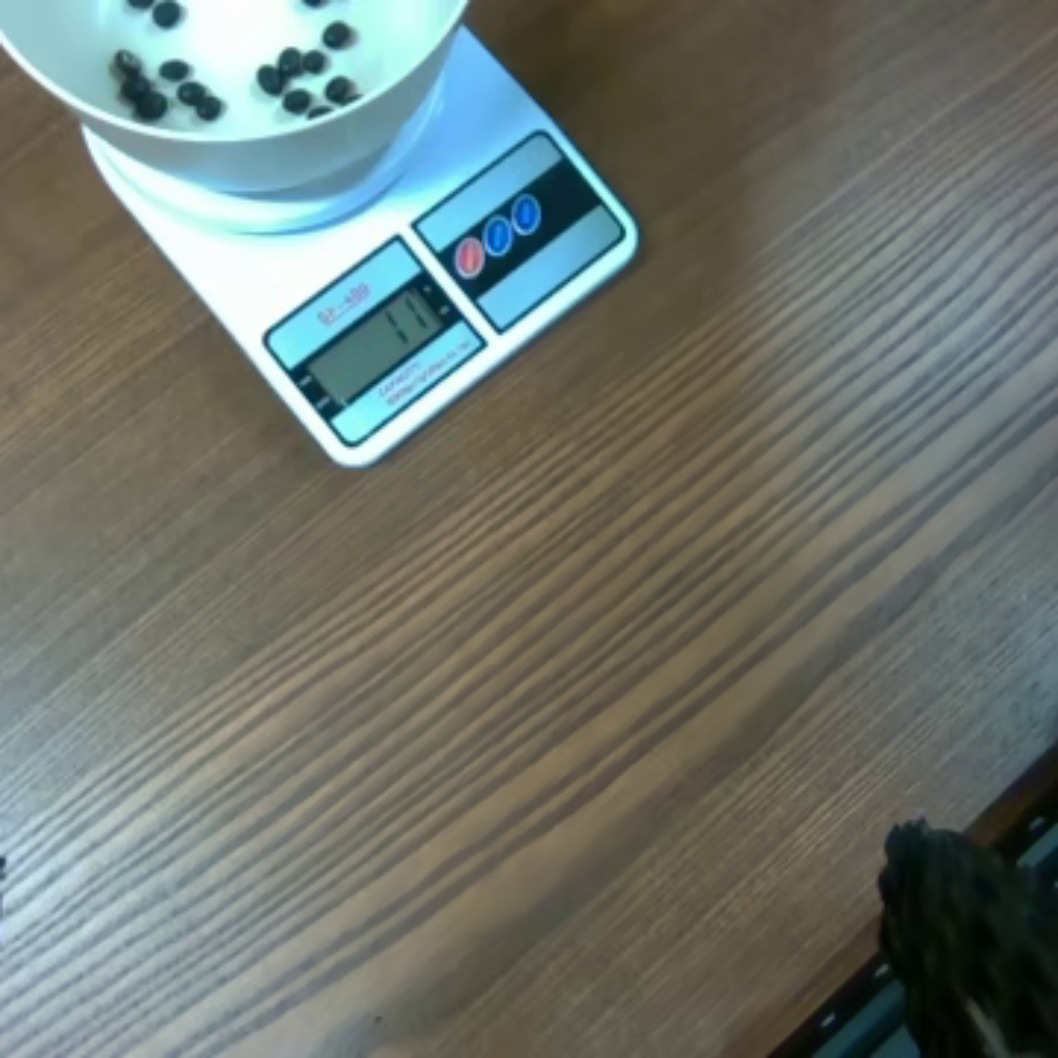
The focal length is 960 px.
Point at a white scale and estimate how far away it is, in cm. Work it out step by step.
Pixel: (383, 289)
Endpoints: (215, 313), (509, 78)
Size in the image = sqrt((509 - 215)^2 + (313 - 78)^2) = 376 px
Actual size ≈ 14.9 cm
Distance = focal length * actual size / size in the image = 960 * 14.9 / 376 = 38.0 cm
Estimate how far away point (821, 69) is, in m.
0.41
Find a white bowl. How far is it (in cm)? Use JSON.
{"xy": [265, 148], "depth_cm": 28.9}
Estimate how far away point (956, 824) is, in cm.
35.8
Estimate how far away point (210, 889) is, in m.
0.34
